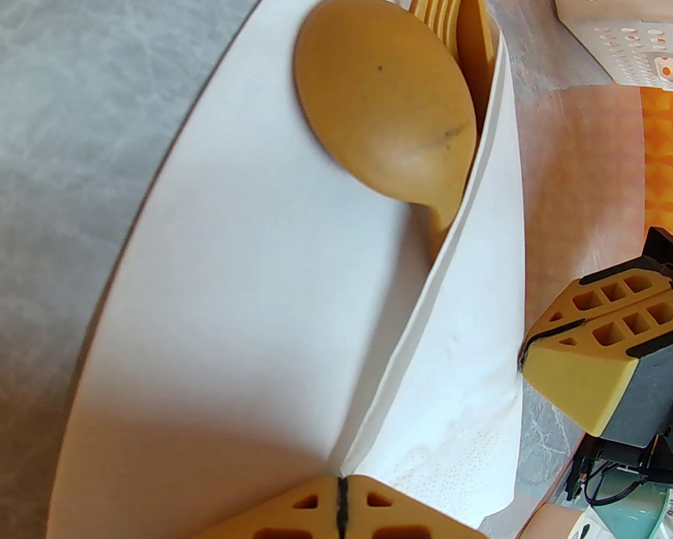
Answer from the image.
How much extra depth does the point at (520, 505) have over the tan spoon at (385, 112)?
a) 15 centimeters
b) 26 centimeters
c) 9 centimeters
d) 43 centimeters
a)
How far back from the lens is the point at (647, 122)?
a) 53 centimeters
b) 83 centimeters
a)
please estimate depth for the point at (201, 193)
a) 13 centimeters
b) 6 centimeters
b)
How far are the tan spoon at (385, 112) and the point at (471, 226) from each other? Report lengths in centimetres. No need to be exact.
4 centimeters
So how far away from us is the point at (357, 250) in this picture?
a) 5 centimeters
b) 28 centimeters
c) 9 centimeters
d) 16 centimeters
c)
